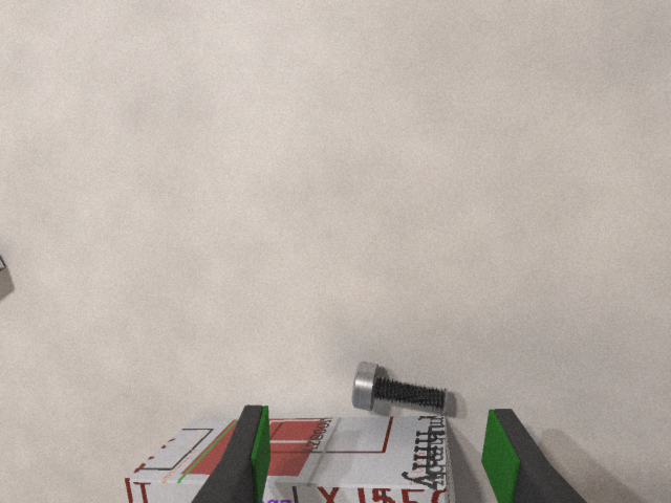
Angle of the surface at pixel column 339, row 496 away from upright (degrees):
90
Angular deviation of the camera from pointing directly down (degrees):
15
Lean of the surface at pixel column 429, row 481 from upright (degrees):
2
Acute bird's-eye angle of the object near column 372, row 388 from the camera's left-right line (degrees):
5
